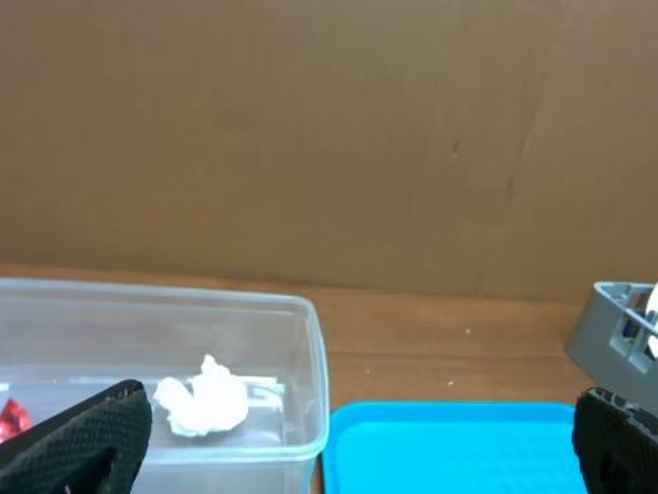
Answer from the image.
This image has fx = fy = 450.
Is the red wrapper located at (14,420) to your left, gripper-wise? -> Yep.
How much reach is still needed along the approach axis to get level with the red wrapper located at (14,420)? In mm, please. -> 169
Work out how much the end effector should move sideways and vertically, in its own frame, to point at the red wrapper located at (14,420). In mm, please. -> 263 to the left and 191 down
